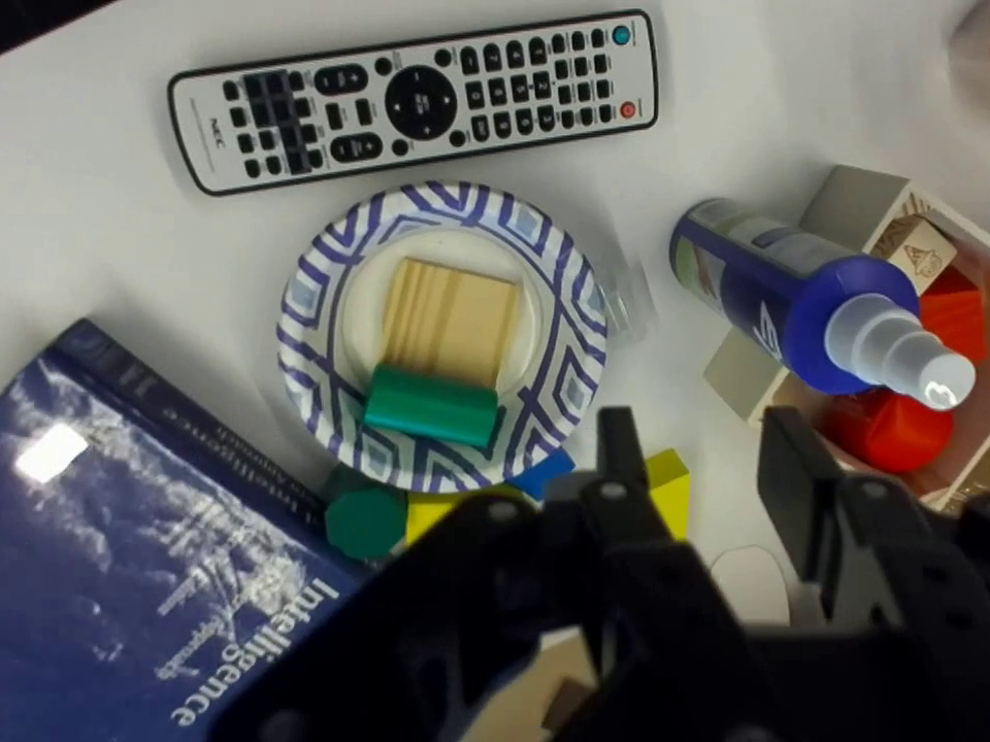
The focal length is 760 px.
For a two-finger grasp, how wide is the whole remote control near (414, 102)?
5 cm
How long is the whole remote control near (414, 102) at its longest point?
21 cm
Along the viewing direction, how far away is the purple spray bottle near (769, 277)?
28 cm
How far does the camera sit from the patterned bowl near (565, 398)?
37 cm
